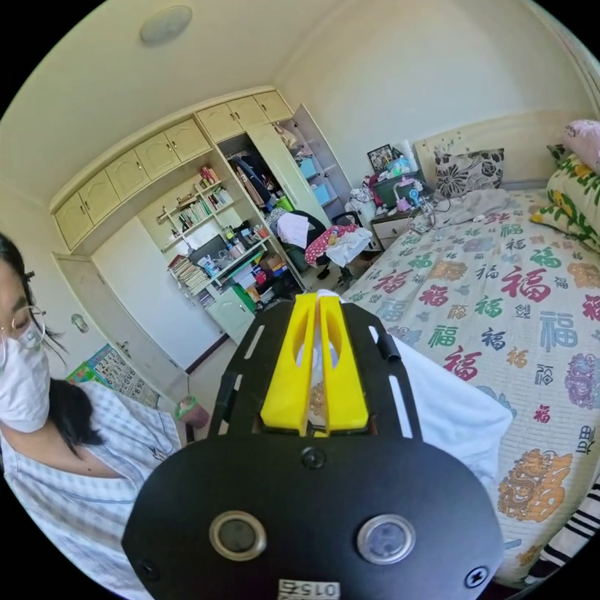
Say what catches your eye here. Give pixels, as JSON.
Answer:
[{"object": "white short sleeve", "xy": [448, 412]}, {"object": "printed quilt", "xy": [520, 295]}, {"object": "person", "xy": [61, 412]}]

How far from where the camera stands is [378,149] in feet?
6.122

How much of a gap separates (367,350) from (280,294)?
287.6 centimetres

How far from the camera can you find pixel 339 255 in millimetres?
1734

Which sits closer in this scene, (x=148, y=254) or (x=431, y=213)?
(x=431, y=213)

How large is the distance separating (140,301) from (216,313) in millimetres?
1189

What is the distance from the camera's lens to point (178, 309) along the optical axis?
8.817ft

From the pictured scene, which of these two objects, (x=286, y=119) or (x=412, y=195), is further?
(x=286, y=119)

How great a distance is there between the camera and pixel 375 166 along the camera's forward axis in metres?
2.017

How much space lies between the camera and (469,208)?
3.563 feet

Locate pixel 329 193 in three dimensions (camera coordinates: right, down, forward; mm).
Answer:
(420, -1616, 2845)

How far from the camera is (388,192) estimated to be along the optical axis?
73.26 inches

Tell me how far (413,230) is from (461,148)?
1036 millimetres

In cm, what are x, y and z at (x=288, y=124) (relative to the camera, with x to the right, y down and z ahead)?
(-22.5, -252.3, 231.9)

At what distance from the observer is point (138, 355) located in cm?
194.8

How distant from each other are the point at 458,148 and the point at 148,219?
3.661 m

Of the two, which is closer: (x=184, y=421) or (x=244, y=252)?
(x=184, y=421)

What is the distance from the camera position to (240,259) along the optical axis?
8.140ft
